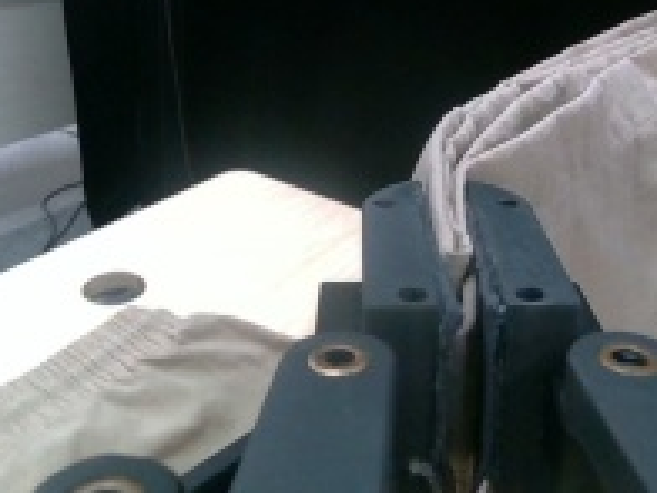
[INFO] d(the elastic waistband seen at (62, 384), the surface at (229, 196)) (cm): 32.5
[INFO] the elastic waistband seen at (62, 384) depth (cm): 47.3
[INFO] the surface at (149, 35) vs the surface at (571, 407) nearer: surface at (571, 407)
